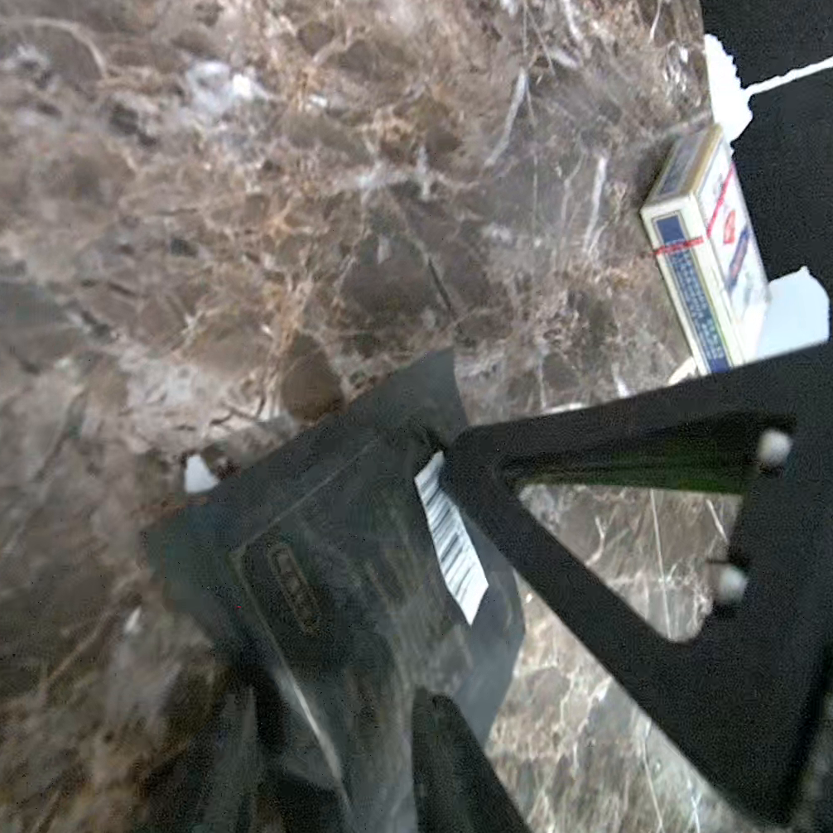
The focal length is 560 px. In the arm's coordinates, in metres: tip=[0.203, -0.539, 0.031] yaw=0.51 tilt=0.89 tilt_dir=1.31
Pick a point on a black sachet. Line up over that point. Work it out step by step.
Black sachet: pixel (353, 593)
Going straight down, the gripper lands at: (318, 712)
Error right in the picture ≈ 0.009 m
Error up in the picture ≈ 0.018 m
Picture right, in the arm's axes = (cos(yaw), sin(yaw)) = (cos(0.51), sin(0.51)) = (0.873, 0.488)
Picture up, in the arm's axes = (-sin(yaw), cos(yaw)) = (-0.488, 0.873)
Move = error right × picture right + error up × picture up = 0.009 × (0.873, 0.488) + 0.018 × (-0.488, 0.873) = (-0.001, 0.020) m
Goal = tip + move = (0.203, -0.539) + (-0.001, 0.020) = (0.202, -0.519) m
Length of the move = √((-0.001)² + 0.020²) = 0.02002 m
Lined up to begin with (within 0.02 m)? 0.02002 ≥ 0.02, so no
